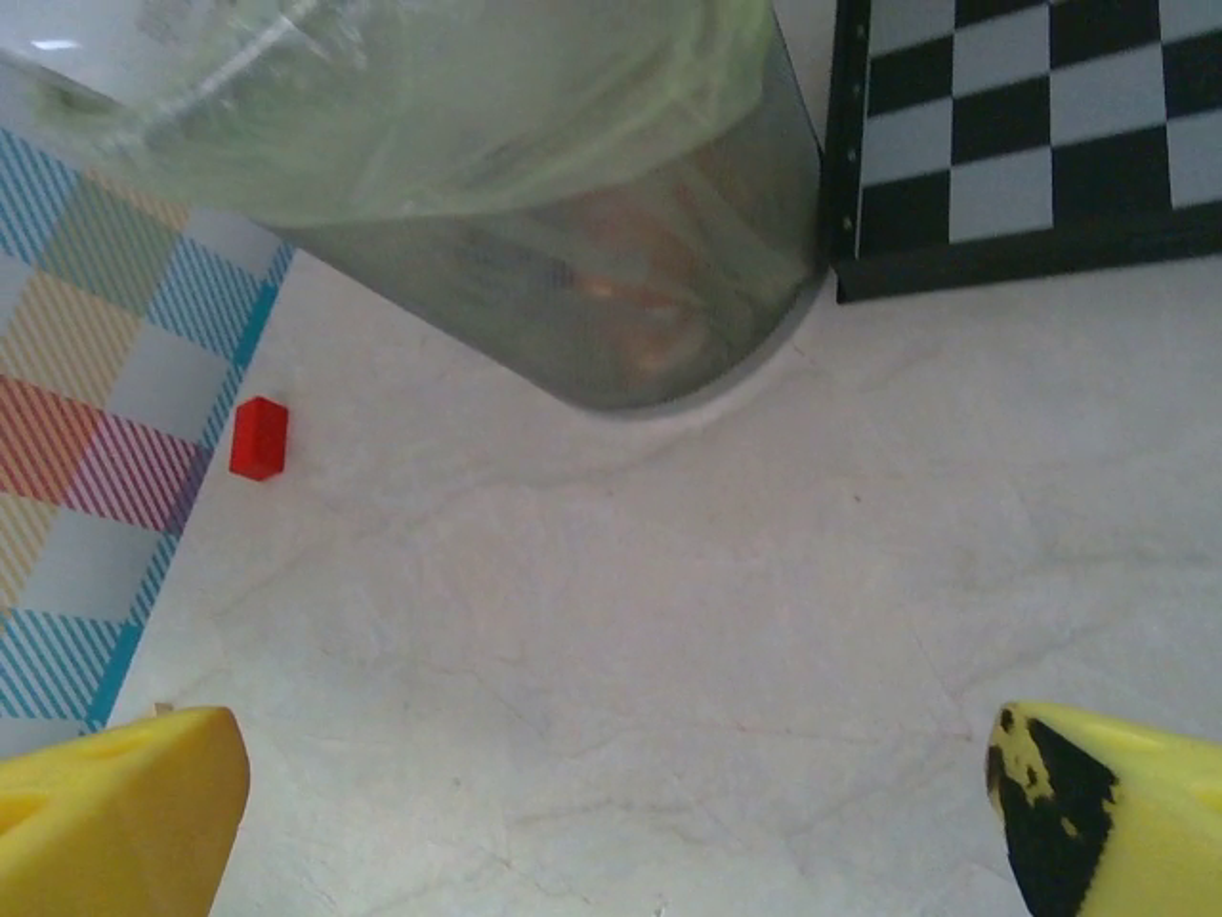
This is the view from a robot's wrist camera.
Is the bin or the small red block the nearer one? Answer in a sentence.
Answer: Measured from the camera, the closer of the bin and the small red block is the bin.
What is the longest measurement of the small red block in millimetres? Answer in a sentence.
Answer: The real-world length of the small red block comes to approximately 66 millimeters.
